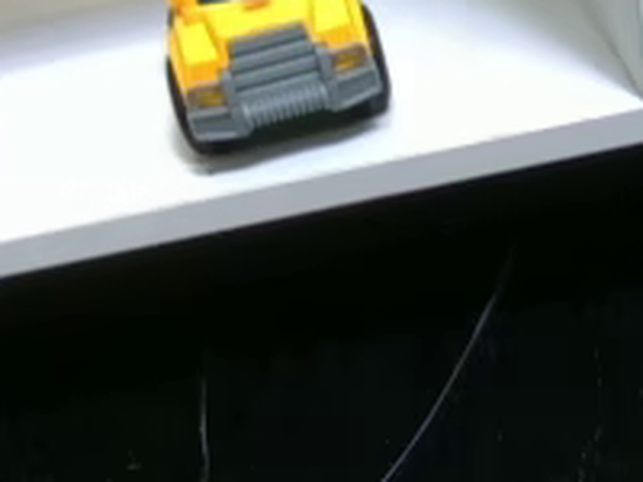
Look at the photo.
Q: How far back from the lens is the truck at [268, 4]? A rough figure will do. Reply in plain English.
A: Looks like 290 mm.
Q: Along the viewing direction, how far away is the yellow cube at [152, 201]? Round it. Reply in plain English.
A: There isn't a yellow cube in this view.
